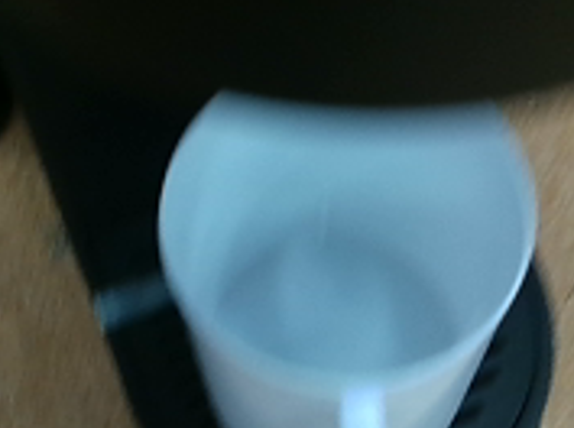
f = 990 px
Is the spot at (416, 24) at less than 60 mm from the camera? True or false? false
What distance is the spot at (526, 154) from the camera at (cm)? around 33.5 cm
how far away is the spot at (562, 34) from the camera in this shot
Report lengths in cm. around 9.1 cm
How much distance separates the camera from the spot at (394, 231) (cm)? around 26.2 cm
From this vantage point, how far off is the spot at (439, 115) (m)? around 0.098 m
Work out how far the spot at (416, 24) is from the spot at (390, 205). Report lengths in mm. around 170 mm
